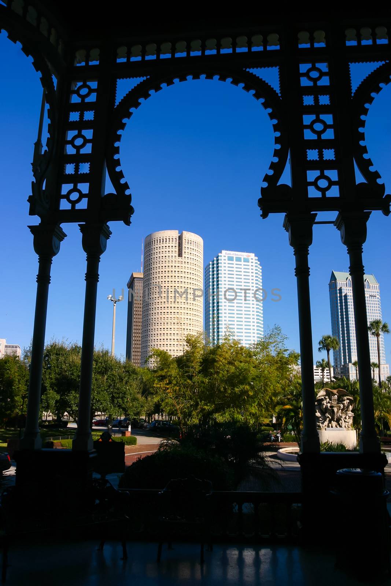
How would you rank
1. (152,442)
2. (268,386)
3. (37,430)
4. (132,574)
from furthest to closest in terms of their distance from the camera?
(152,442) > (268,386) > (37,430) > (132,574)

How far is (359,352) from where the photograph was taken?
579cm

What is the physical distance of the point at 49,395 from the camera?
2786 centimetres

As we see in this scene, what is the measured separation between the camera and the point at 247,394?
933 inches

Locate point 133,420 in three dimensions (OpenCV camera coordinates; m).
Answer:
(-5.40, 11.04, 38.69)

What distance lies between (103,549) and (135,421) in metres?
46.1

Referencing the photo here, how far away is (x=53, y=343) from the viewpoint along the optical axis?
105 ft

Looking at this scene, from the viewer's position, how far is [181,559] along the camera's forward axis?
4.64m

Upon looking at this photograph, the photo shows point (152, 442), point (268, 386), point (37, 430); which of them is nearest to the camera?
point (37, 430)

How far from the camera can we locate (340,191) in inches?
250

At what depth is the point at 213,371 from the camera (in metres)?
25.3

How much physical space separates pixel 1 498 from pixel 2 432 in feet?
105

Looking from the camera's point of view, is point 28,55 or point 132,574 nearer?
point 132,574

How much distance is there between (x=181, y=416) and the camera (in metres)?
24.7

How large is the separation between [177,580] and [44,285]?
13.8 ft

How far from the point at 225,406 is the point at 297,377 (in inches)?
250

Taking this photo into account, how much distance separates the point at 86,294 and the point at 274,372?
2064cm

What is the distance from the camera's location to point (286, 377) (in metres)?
27.9

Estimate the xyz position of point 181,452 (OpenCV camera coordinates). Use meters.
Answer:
(-0.23, 2.69, 7.49)

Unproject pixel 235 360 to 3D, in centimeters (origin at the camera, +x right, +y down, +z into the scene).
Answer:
(230, 388, 2572)

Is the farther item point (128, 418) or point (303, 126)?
point (128, 418)

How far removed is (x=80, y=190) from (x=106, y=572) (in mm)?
5003
